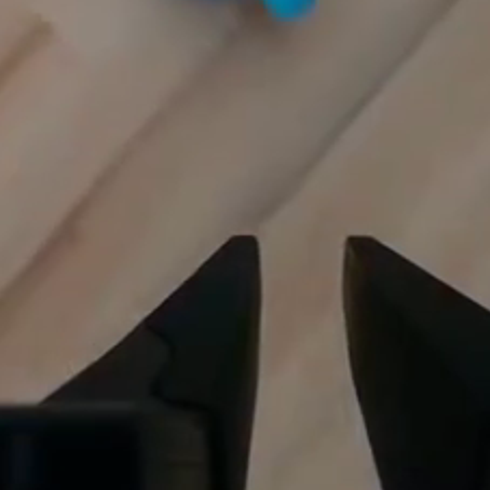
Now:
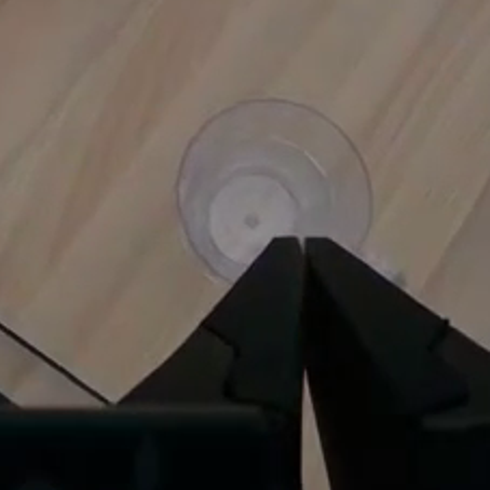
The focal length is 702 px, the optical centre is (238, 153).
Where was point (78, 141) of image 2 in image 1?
hidden
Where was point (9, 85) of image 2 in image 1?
[171, 202]
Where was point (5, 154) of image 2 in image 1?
[162, 280]
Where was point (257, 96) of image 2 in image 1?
[455, 271]
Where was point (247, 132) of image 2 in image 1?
hidden
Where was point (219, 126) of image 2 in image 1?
hidden
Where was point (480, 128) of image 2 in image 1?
out of view
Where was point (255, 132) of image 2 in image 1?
hidden
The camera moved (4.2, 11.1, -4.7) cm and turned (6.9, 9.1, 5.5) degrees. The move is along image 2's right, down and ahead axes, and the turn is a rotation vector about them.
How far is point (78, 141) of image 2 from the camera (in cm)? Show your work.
In image 1: hidden, so can't triangulate
Depth by eye ≈ 34.3 cm
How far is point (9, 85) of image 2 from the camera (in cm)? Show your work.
In image 1: (171, 202)
Lens distortion: small
Without the rotation = (171, 202) rotated by (-6.9, -9.1, -5.5) degrees = (63, 303)
Disparity in y = 303 - 85 = 218 px
Pixels from centre = 303 - 153 = 150 px
Depth = (focal length * move down - pixels from centre * move ahead) / disparity = (702 * 11.1 - 150 * (-4.7)) / 218 = (7792.2 - (-705)) / 218 = 8497.2 / 218 = 39.0 cm
